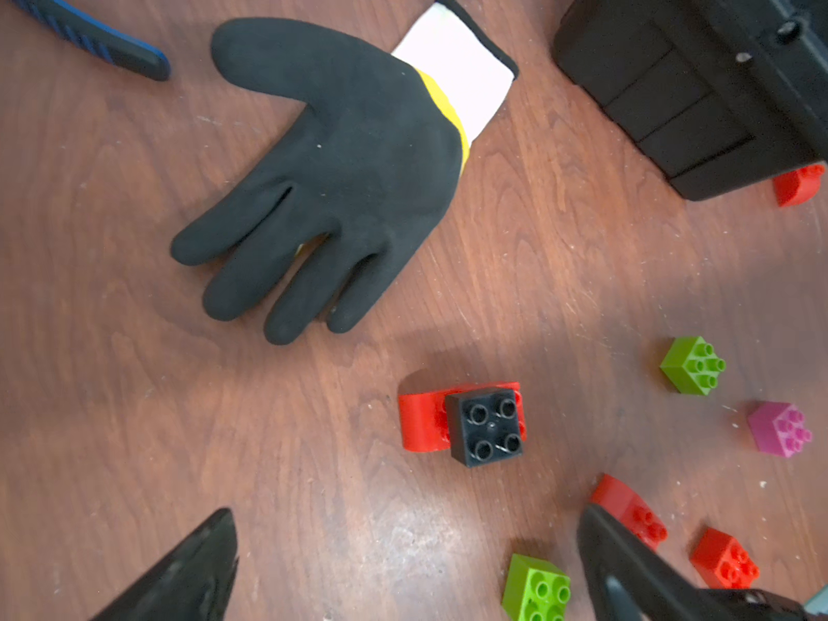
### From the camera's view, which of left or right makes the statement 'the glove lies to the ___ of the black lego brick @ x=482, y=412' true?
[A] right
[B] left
B

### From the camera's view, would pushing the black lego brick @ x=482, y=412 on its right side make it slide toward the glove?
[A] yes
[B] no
A

